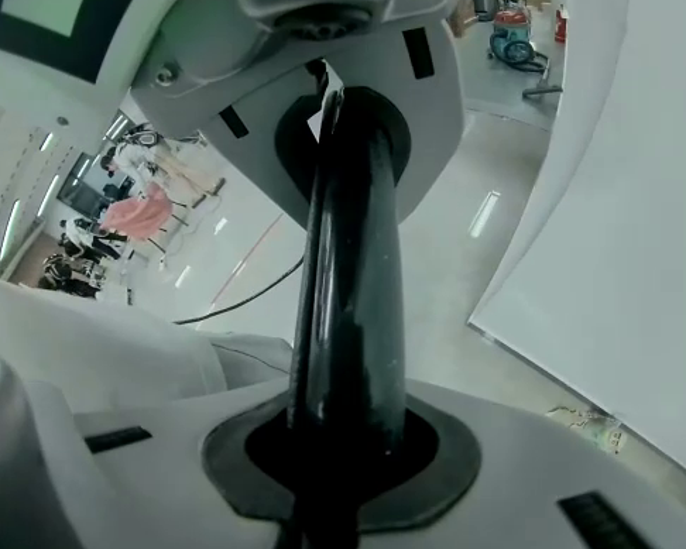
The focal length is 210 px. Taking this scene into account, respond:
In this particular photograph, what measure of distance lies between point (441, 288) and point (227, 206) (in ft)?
6.965

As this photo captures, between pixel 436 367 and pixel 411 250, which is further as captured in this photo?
pixel 411 250

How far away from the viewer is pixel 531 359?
24.09 inches

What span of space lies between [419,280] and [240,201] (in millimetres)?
1853

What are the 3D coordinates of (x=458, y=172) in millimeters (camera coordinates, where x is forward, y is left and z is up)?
(1149, -713, 630)

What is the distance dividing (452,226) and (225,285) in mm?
1623

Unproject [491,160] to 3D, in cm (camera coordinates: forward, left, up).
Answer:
(108.3, -94.1, 72.2)

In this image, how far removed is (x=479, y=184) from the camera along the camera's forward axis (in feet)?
3.497

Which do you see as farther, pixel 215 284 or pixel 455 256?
pixel 215 284

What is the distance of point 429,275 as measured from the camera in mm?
1005

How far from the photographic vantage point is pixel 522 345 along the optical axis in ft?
1.921

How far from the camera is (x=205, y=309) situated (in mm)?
1556

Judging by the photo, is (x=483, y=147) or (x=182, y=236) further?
(x=182, y=236)

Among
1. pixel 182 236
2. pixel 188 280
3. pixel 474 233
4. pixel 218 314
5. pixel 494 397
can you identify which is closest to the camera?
pixel 494 397

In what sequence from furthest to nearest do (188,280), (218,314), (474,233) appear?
(188,280) → (218,314) → (474,233)

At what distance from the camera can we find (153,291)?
210.9cm

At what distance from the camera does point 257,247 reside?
1568mm

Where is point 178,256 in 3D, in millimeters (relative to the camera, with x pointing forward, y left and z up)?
(2110, 1885, 199)

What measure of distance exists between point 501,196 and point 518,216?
156 mm

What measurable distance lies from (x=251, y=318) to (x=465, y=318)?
48.70 inches

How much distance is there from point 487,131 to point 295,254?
1.441 m

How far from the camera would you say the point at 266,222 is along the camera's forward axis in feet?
5.416

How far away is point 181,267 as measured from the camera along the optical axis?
1.981m
